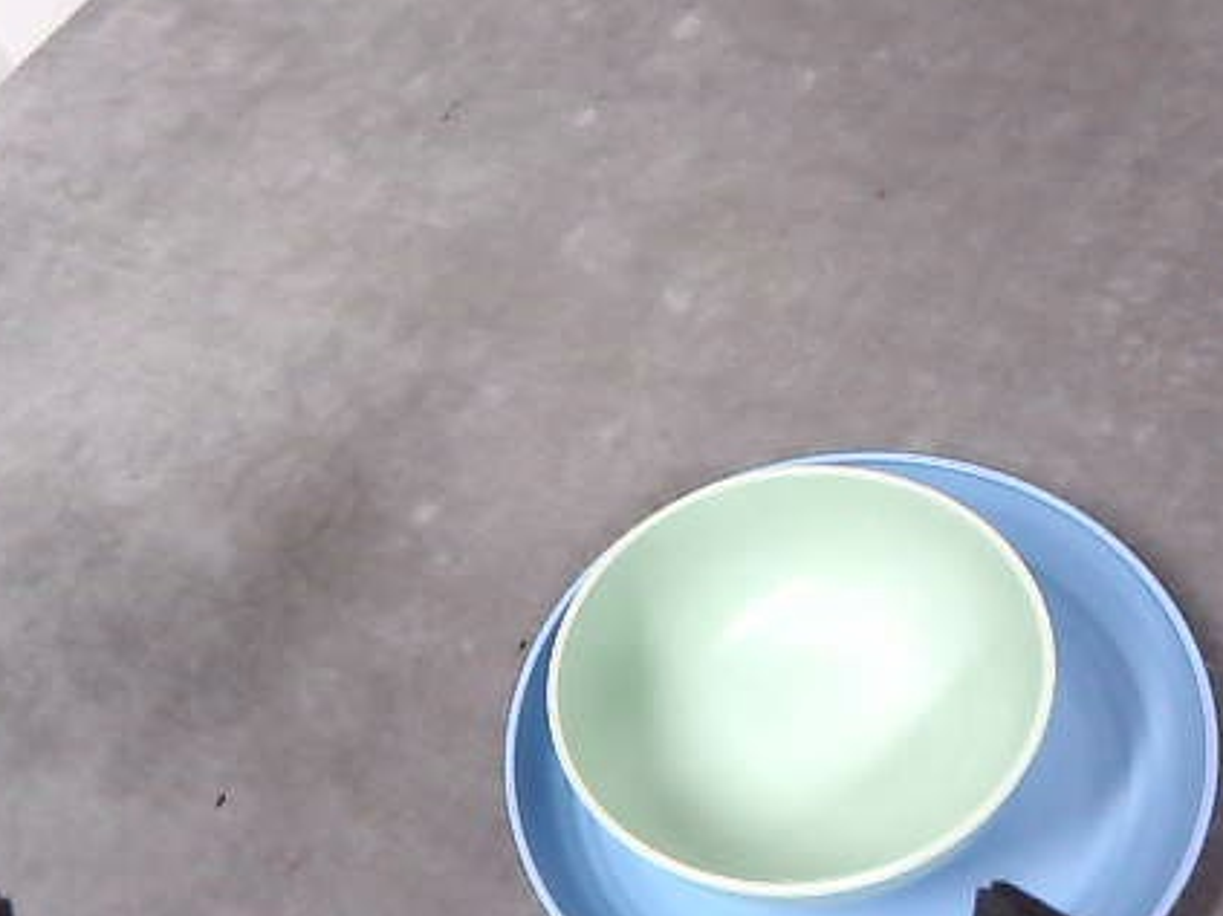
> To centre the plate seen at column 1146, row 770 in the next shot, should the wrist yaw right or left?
right
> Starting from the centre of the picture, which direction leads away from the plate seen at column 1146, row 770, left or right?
left
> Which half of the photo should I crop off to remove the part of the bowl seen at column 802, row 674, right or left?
right
